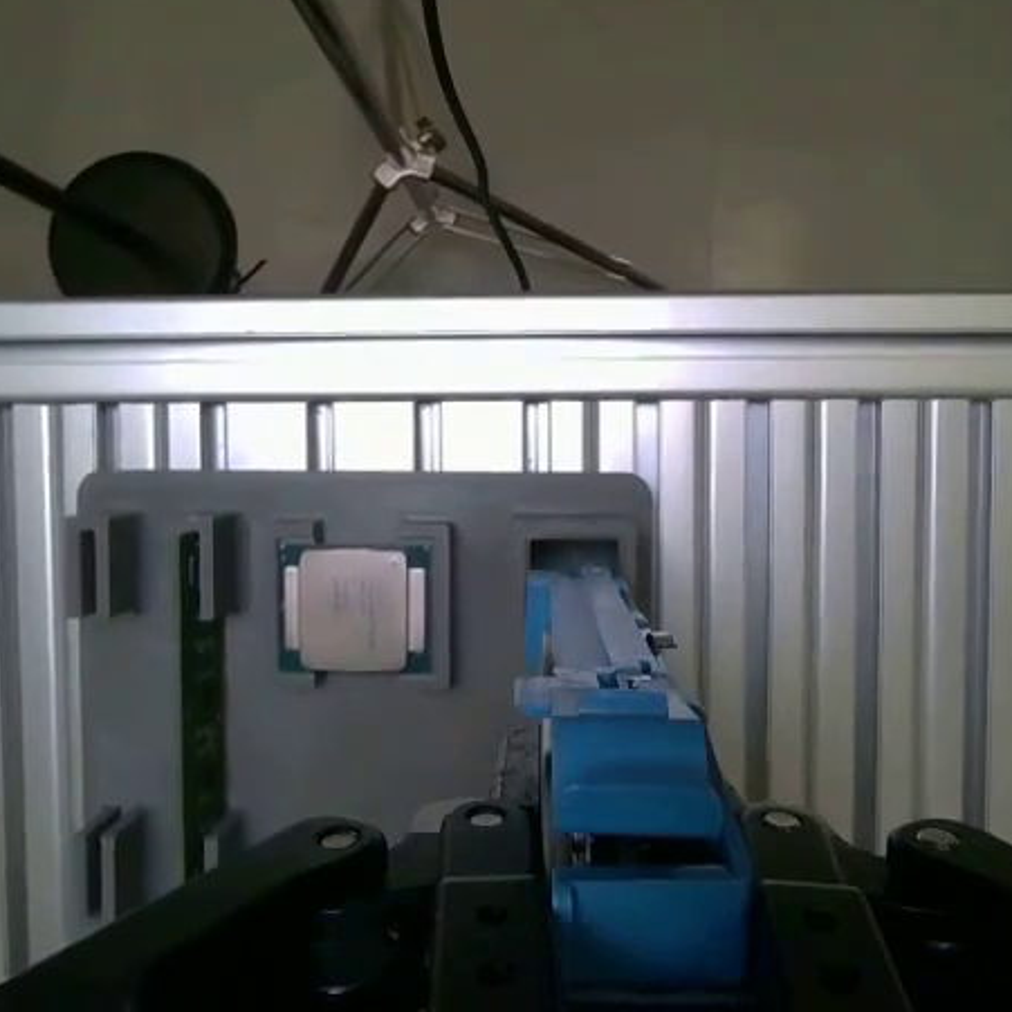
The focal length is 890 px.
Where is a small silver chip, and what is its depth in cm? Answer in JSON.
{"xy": [353, 591], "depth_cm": 30.2}
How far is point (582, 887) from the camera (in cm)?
9.8
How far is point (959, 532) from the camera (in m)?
0.321
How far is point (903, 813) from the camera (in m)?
0.321
